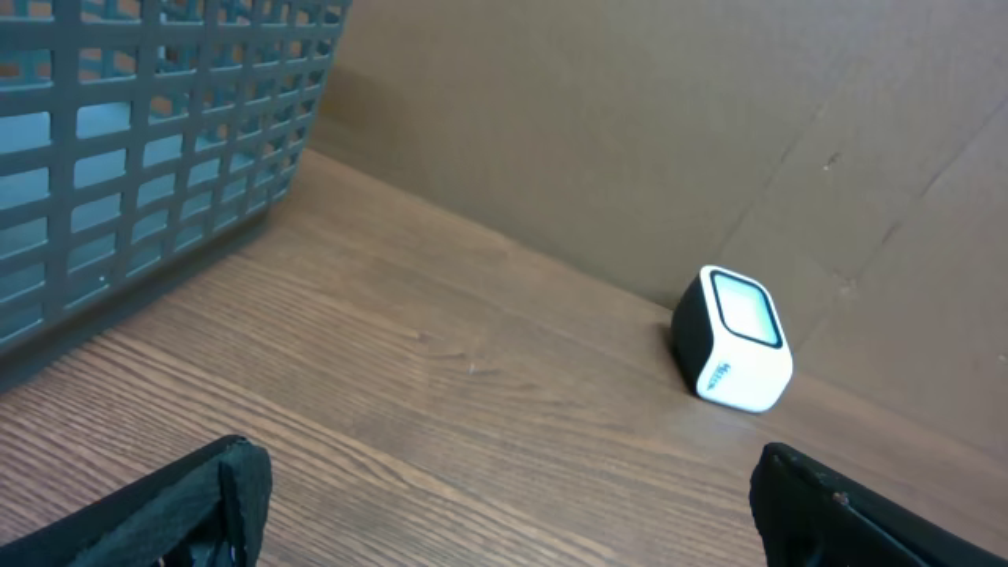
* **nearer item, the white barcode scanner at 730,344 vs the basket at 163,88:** the basket
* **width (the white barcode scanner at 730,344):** 12.3 cm
